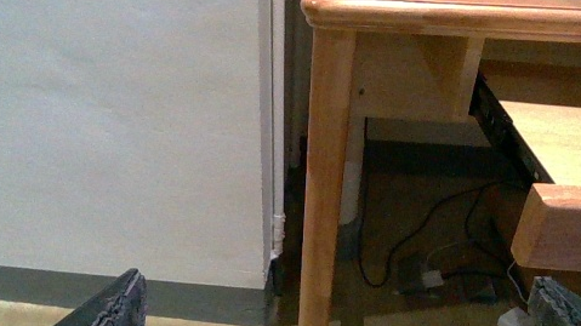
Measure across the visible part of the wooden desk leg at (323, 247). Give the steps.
Physical span ~ 3.7 cm
Edges: (302, 246), (335, 248)
Apparent span = sqrt((335 - 302)**2 + (248 - 246)**2) = 33 px
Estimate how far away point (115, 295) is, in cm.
8.7
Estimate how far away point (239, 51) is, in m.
0.724
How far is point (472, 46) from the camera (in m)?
0.410
